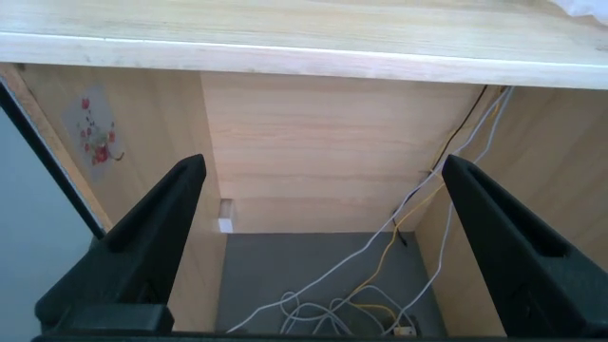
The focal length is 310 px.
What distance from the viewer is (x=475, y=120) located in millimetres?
832

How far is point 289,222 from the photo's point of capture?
1139mm

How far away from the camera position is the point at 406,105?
80.1 centimetres

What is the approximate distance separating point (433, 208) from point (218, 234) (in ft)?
2.399

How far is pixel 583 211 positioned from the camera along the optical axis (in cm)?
58.4

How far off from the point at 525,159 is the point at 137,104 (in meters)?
0.782

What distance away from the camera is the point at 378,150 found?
90.9 centimetres

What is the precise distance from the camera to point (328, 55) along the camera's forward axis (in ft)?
0.599

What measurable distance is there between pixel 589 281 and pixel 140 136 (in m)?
0.448

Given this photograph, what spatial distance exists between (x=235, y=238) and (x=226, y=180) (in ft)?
0.943

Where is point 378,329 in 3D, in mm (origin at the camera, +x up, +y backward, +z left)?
(-476, -1013, -252)

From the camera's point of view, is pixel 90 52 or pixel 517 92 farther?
pixel 517 92

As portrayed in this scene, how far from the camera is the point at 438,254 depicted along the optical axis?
1.066 meters

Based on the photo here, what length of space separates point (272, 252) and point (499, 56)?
101.7cm

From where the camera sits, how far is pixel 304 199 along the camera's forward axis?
104.7cm

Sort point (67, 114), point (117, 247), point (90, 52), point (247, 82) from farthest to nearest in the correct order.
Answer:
point (247, 82), point (67, 114), point (90, 52), point (117, 247)

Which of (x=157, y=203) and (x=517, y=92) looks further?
(x=517, y=92)

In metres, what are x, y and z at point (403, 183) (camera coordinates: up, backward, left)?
(-0.008, -1.025, -0.337)

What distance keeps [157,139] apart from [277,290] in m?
0.731

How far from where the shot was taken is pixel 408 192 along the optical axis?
3.477 ft

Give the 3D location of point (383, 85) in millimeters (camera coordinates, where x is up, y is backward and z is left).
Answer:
(234, -758, -202)

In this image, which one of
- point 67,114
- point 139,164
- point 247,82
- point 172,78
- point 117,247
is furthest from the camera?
point 247,82

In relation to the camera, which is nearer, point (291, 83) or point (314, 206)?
point (291, 83)
